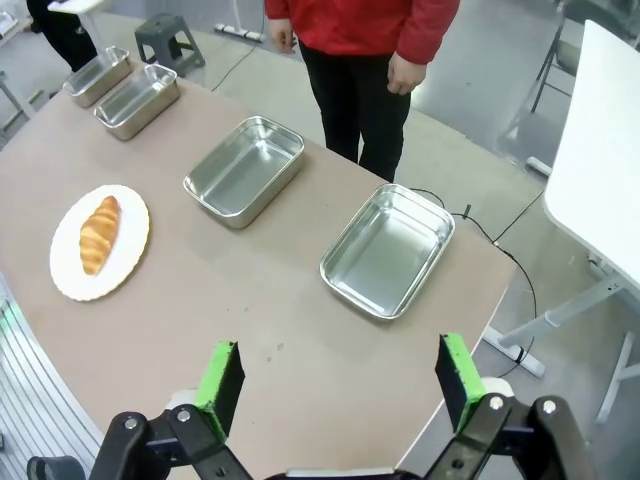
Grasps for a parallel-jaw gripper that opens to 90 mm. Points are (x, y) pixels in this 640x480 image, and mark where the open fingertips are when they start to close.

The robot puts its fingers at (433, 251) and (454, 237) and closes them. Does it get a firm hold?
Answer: No

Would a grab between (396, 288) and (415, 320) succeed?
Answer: Yes

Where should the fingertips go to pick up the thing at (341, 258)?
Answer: [[416, 268], [432, 281]]

